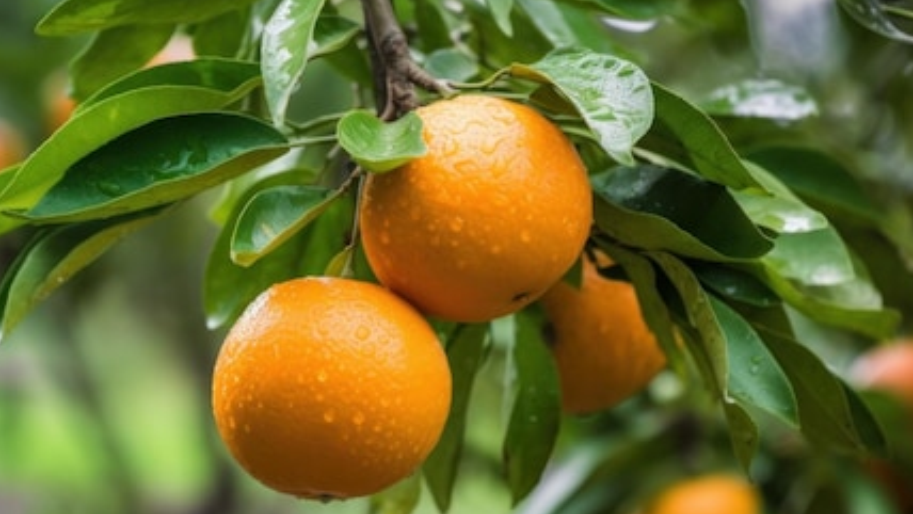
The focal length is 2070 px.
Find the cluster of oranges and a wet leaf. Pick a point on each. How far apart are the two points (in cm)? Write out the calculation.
Cluster of oranges: at (442, 265), depth ≈ 64.6 cm
Wet leaf: at (158, 165), depth ≈ 65.4 cm
Offset in the image plane ≈ 9.4 cm
Depth offset = 65.4 - 64.6 = 0.8 cm
Total distance = sqrt(offset in the image plane^2 + depth offset^2) = sqrt(9.4^2 + 0.8^2) = 9.4 cm
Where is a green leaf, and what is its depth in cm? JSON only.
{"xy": [126, 118], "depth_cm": 65.5}
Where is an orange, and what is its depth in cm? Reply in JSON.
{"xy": [329, 389], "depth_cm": 64.5}
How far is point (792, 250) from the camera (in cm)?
71.4
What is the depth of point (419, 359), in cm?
65.3
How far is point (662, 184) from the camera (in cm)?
68.2
